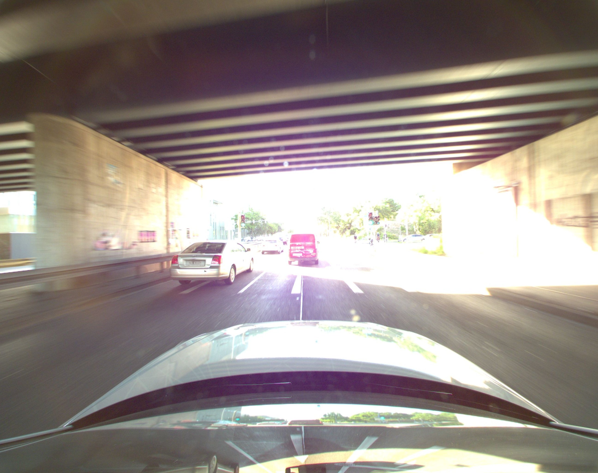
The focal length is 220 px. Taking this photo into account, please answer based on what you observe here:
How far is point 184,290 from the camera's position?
6464mm

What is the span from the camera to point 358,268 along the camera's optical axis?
1063 centimetres

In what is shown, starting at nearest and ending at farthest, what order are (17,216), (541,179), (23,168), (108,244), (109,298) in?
(109,298), (108,244), (541,179), (23,168), (17,216)

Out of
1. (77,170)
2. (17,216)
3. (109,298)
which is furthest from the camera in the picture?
(17,216)

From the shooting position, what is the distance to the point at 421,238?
37.9 m

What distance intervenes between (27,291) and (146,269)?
10.5ft

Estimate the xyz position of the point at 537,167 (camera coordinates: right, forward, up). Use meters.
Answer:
(8.48, 8.09, 2.41)

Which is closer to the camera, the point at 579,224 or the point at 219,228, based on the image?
the point at 579,224

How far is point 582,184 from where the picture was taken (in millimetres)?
6771

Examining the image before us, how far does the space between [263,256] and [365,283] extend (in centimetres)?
1161

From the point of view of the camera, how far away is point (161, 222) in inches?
397

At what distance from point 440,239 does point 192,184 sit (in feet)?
56.8

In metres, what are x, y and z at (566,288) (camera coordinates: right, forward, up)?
(6.31, 5.36, -1.26)

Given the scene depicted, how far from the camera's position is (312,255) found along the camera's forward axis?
11987 millimetres

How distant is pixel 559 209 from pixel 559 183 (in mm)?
861

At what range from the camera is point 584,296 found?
4.70 metres

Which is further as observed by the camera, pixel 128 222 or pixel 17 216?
pixel 17 216

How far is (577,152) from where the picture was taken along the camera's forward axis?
6865 mm

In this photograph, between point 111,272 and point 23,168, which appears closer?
point 111,272

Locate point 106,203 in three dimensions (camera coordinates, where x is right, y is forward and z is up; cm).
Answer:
(-639, 725, 102)

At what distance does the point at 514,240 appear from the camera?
349 inches

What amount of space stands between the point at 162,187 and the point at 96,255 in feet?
14.4

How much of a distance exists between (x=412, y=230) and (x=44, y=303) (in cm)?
6409
